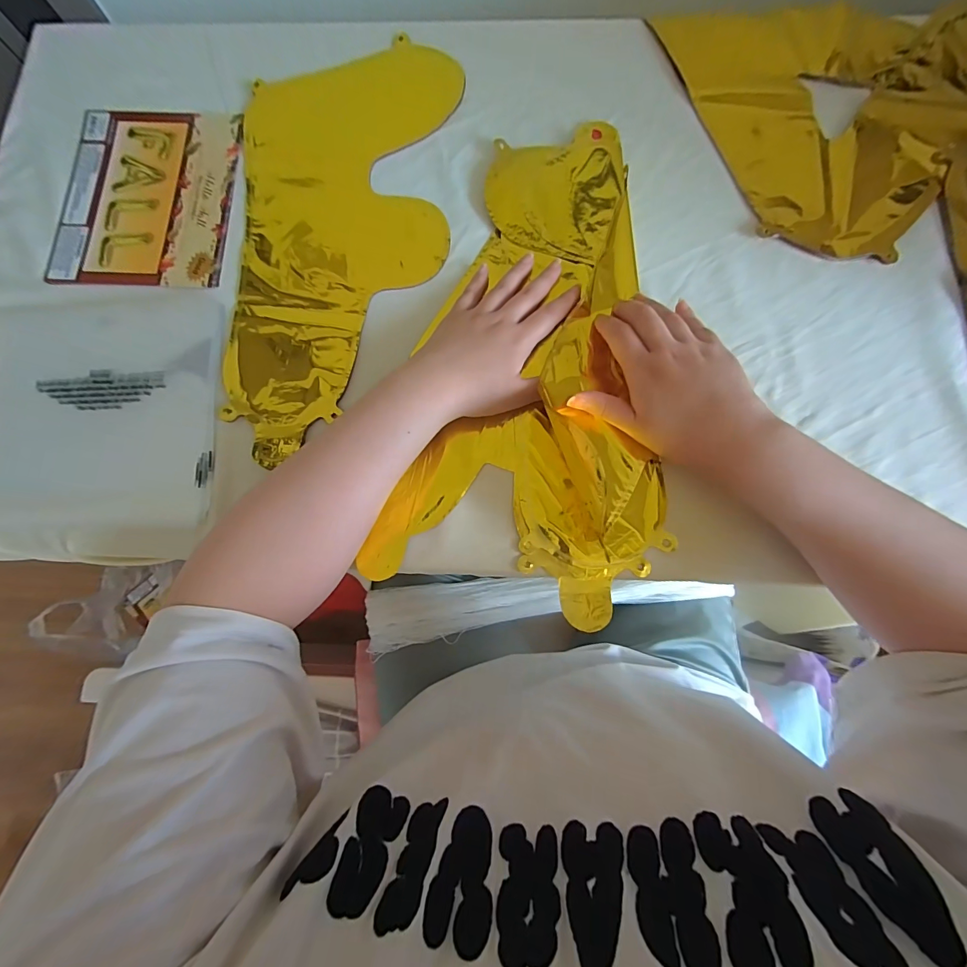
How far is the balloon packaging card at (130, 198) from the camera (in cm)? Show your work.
Edge pixels: (45, 280), (239, 115)
Actual span ≈ 24.8 cm
Span in the image = √((239 − 45)² + (280 − 115)²) = 255 px
Focal length ≈ 410 px
Distance = focal length × actual span ÷ span in the image = 410 × 24.8 ÷ 255 = 39.9 cm
